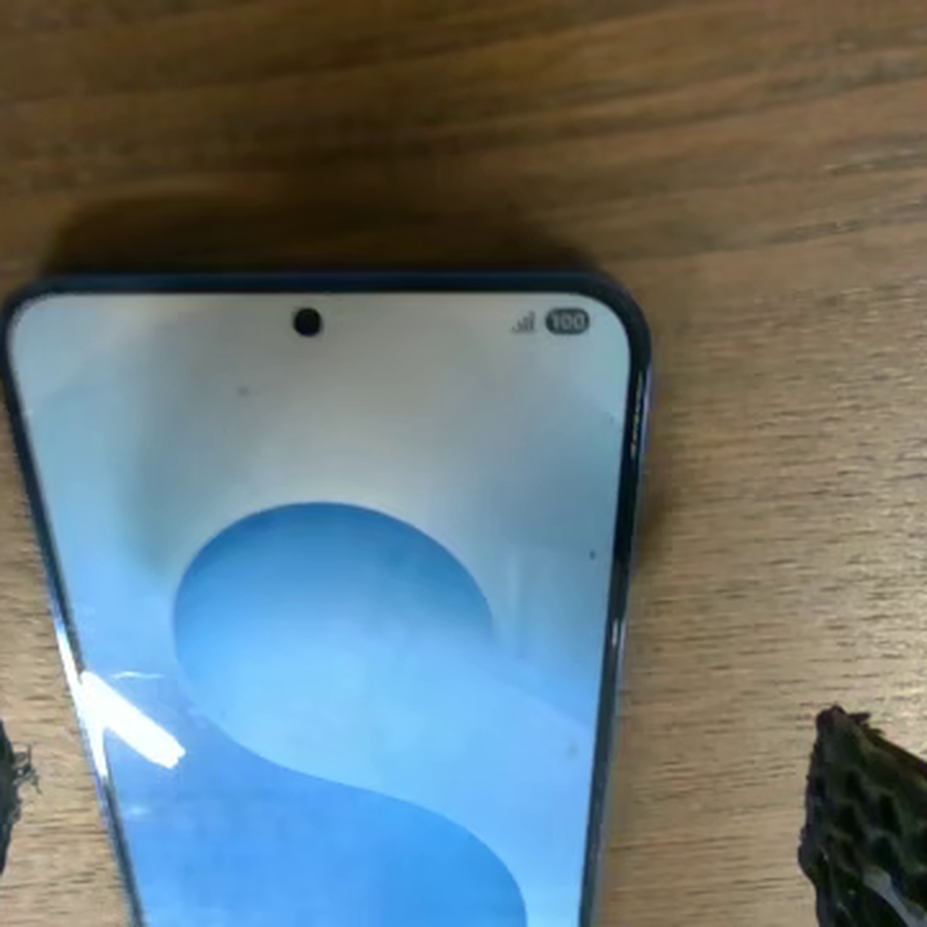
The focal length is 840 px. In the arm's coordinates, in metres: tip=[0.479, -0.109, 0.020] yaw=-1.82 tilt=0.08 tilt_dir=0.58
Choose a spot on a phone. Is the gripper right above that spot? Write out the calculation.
Phone: pixel (330, 449)
Where the gripper would land: (427, 672)
Gap right in the picture: about -0.011 m
Gap up in the picture: about 0.031 m
Picture right, in the arm's axes = (cos(yaw), sin(yaw)) = (cos(-1.82), sin(-1.82)) = (-0.247, -0.969)
Picture up, in the arm's axes = (-sin(yaw), cos(yaw)) = (0.969, -0.247)
Move = gap right * picture right + gap up * picture up = -0.011 * (-0.247, -0.969) + 0.031 * (0.969, -0.247) = (0.033, 0.003) m
Target = tip + move = (0.479, -0.109) + (0.033, 0.003) = (0.512, -0.106) m
Length of the move = sqrt(0.033^2 + 0.003^2) = 0.033 m
Lined up (within 0.02 m)? 0.033 >= 0.02, so no
